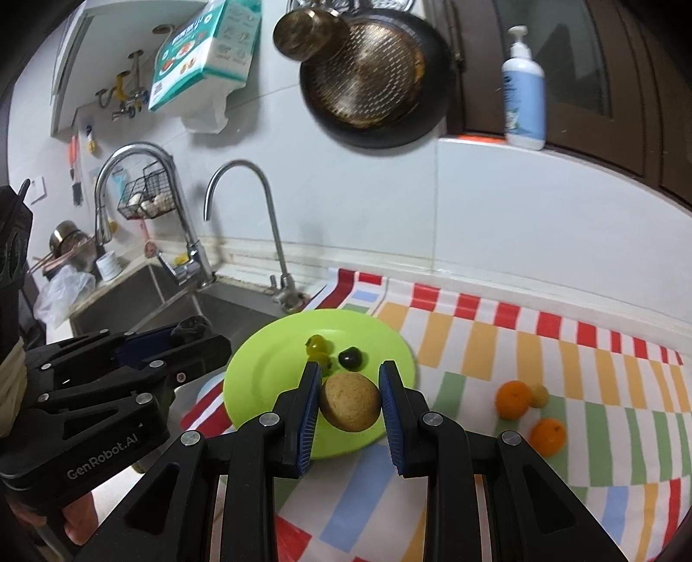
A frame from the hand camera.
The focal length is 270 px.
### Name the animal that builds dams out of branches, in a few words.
The beaver

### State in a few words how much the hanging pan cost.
Can't tell from the photo

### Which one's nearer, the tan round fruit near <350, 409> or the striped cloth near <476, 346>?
the tan round fruit

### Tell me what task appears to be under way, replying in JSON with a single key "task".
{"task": "moving a round tan item with the gripper at a green plate"}

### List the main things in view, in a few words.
Gripper, plate, fruits, striped cloth, faucets, sink, pan, pump bottle

